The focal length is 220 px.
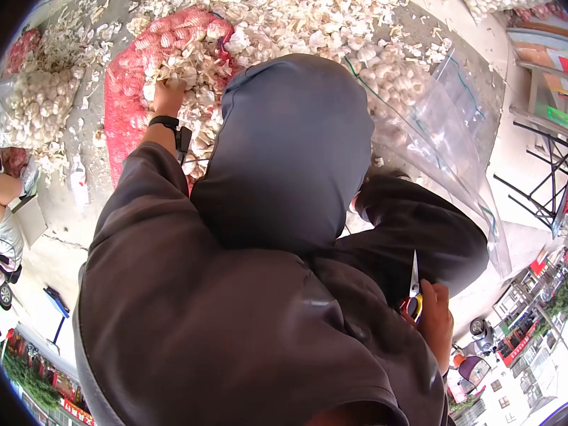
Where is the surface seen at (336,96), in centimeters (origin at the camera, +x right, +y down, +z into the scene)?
(4.2, -9.6, 15.8)

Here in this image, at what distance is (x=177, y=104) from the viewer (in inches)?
15.56

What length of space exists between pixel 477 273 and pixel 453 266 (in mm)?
85

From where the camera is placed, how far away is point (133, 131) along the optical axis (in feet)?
1.60

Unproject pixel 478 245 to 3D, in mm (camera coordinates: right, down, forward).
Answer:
(363, 63, 284)

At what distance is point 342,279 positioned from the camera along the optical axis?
24.0 centimetres

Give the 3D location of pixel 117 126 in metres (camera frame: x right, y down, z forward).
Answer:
(-0.471, -0.238, 0.442)

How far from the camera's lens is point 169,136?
0.35m

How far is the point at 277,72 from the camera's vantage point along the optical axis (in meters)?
0.16

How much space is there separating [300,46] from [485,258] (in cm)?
66.7

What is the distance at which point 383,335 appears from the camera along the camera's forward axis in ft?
0.65

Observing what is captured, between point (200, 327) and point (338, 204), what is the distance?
0.581 feet

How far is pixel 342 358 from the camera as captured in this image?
0.420ft

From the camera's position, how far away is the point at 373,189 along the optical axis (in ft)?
2.16

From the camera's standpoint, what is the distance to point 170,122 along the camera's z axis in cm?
35.9
